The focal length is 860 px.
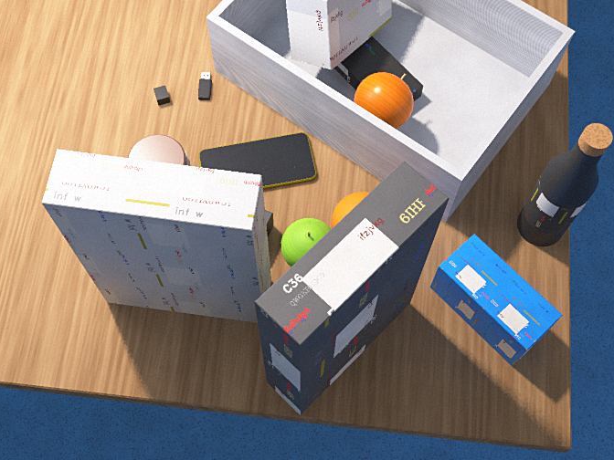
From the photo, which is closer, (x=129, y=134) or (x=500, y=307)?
(x=500, y=307)

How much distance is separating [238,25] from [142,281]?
38.7 cm

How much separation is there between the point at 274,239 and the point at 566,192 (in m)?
0.36

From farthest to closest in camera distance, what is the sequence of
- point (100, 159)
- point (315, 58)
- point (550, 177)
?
1. point (315, 58)
2. point (550, 177)
3. point (100, 159)

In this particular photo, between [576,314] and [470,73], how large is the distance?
2.666 feet

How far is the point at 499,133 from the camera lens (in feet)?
3.38

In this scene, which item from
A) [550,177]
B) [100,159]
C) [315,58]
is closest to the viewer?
[100,159]

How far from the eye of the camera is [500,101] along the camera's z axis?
1168 millimetres

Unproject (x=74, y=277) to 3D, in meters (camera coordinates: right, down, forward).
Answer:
(-0.289, 0.059, 1.068)

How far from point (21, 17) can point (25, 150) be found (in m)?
0.22

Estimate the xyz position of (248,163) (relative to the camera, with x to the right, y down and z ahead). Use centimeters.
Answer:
(-7.7, -8.7, 112.2)

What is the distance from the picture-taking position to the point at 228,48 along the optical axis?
1106 millimetres

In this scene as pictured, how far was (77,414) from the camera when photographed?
5.642ft

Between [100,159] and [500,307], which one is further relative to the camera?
[500,307]

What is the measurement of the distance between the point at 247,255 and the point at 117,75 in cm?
46.7

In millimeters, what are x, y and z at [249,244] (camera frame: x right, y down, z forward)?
(-54, 13, 810)

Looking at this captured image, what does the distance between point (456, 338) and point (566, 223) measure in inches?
7.44

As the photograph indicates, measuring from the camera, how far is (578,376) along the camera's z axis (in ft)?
5.77

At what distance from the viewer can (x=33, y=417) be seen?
171.7 cm

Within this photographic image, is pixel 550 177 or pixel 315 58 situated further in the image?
pixel 315 58

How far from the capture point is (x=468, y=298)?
39.10 inches

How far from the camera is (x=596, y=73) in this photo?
2.04m

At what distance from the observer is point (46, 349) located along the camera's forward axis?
103.1cm
